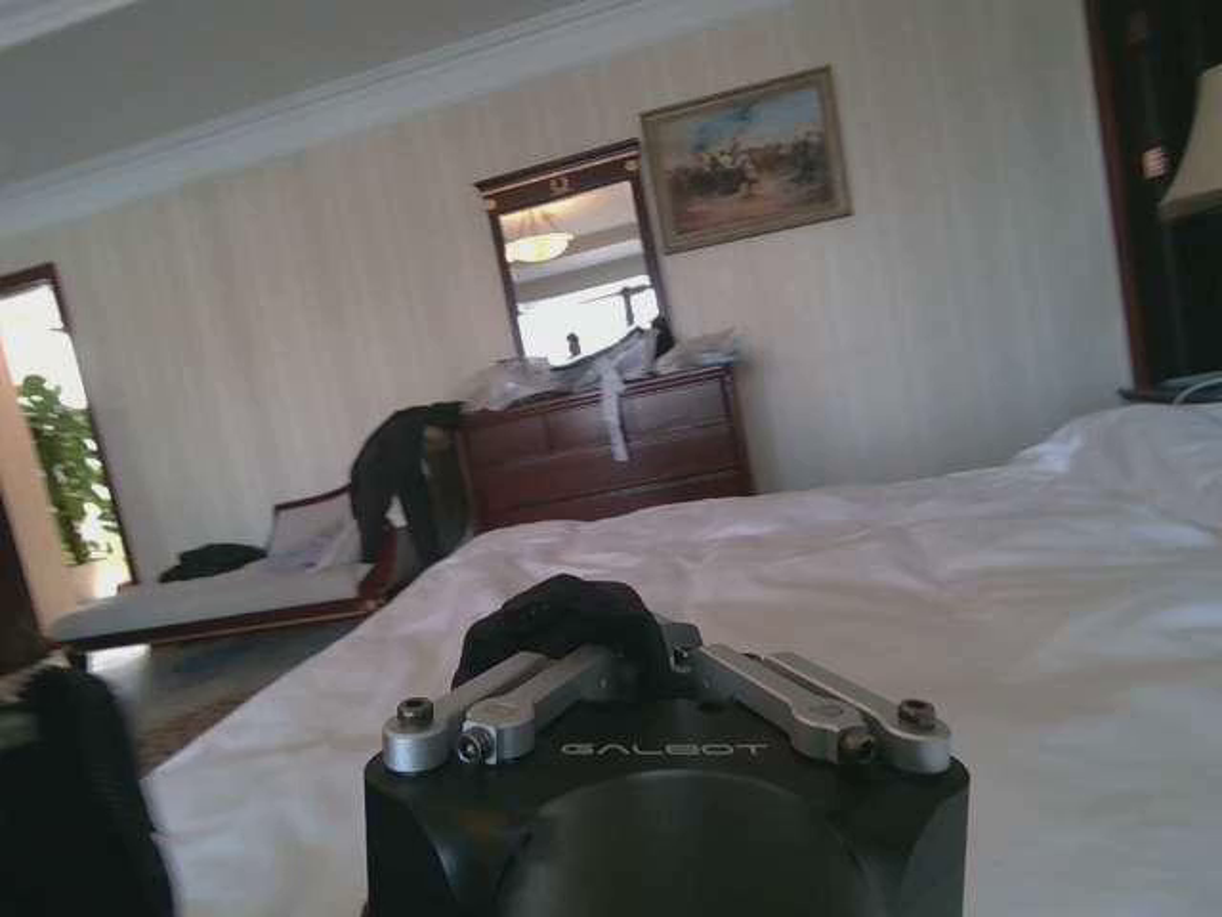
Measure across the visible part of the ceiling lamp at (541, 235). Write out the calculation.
Physical size: about 21.8 cm
Edge pixels: (522, 260), (553, 221)
Apparent size = sqrt((553 - 522)^2 + (260 - 221)^2) = 50 px
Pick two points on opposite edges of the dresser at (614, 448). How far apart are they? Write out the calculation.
Physical size: about 113.3 cm
Edge pixels: (467, 473), (742, 428)
Apparent size = sqrt((742 - 467)^2 + (473 - 428)^2) = 279 px
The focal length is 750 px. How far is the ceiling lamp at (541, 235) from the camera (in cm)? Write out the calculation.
Distance = focal length * physical size / apparent size = 750 * 21.8 / 50 = 327.0 cm
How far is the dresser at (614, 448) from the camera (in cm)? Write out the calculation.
Distance = focal length * physical size / apparent size = 750 * 113.3 / 279 = 304.6 cm
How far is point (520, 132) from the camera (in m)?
3.315
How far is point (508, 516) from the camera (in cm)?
309.1
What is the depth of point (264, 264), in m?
3.628
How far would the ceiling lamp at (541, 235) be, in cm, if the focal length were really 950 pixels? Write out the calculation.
Distance = focal length * physical size / apparent size = 950 * 21.8 / 50 = 414.2 cm
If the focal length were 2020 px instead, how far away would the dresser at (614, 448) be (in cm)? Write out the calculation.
Distance = focal length * physical size / apparent size = 2020 * 113.3 / 279 = 820.3 cm
